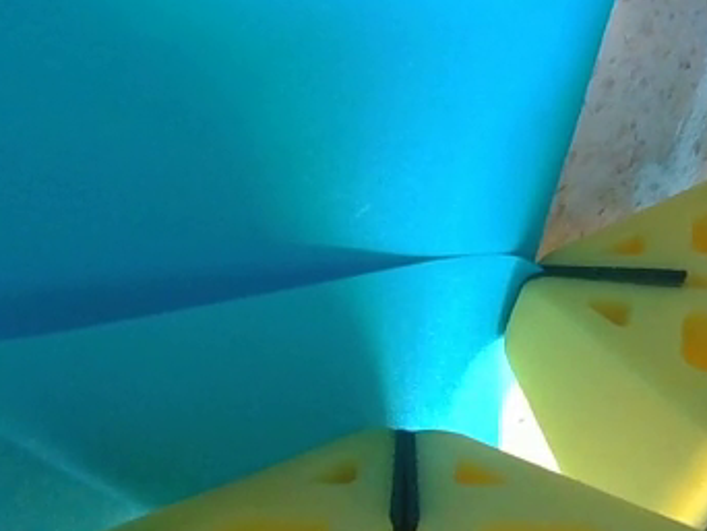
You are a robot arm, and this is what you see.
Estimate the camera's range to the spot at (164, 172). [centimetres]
6.9 cm from the camera.
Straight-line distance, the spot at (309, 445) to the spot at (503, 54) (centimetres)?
5.2 cm or so.
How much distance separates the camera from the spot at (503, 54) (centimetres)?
I'd estimate 9.2 cm.
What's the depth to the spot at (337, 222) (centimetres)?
Its depth is about 8.6 cm.
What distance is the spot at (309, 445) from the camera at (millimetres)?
The spot at (309, 445) sits about 99 mm away.
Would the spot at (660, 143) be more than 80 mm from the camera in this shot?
Yes.
